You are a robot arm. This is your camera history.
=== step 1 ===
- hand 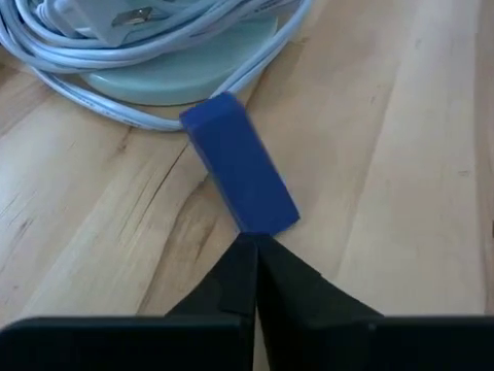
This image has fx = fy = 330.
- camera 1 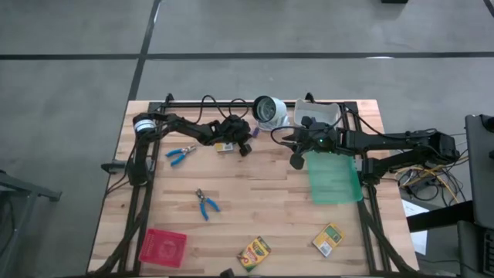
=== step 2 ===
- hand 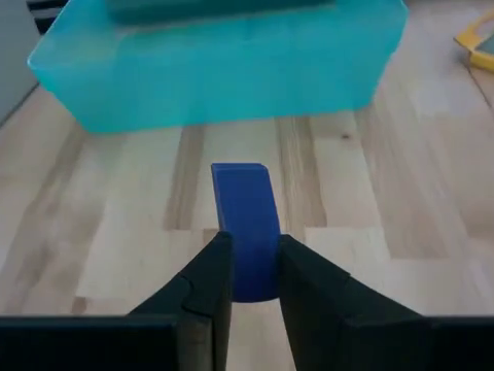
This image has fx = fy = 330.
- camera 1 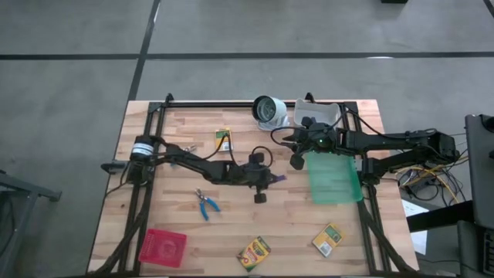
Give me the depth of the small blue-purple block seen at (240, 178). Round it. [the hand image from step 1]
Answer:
~0.11 metres.
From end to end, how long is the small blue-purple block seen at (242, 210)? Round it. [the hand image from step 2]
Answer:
~0.05 metres.
